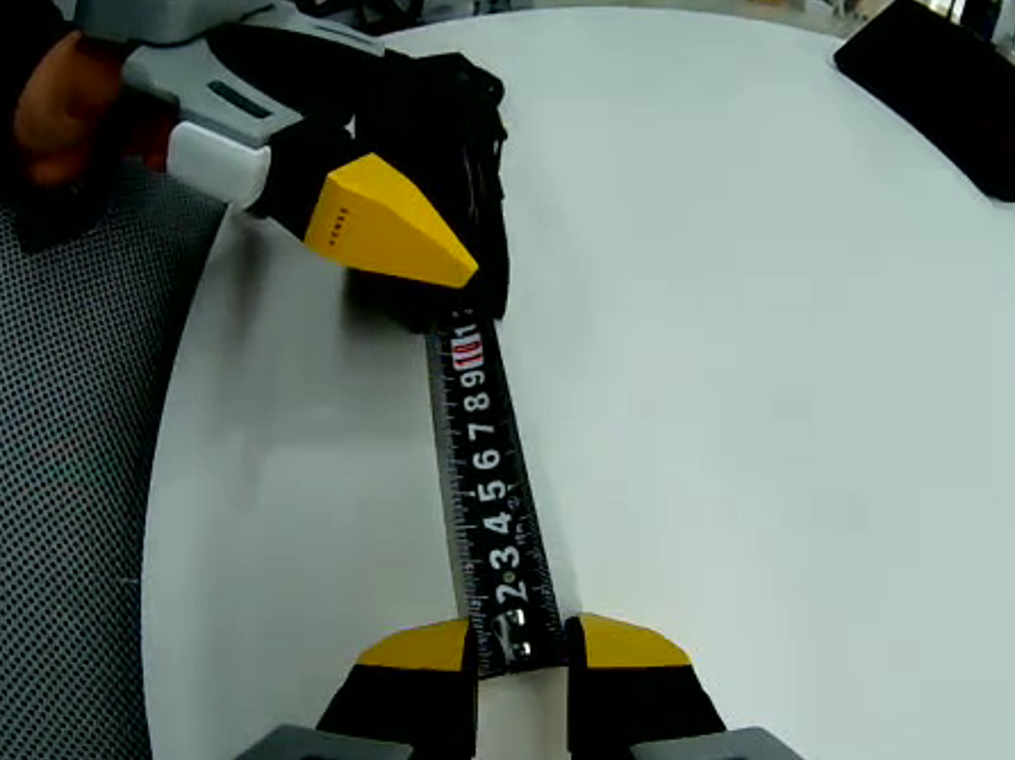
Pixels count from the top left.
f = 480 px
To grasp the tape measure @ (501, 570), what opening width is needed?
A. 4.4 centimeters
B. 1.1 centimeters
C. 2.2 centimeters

C

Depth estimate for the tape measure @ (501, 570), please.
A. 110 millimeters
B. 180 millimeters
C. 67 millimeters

A

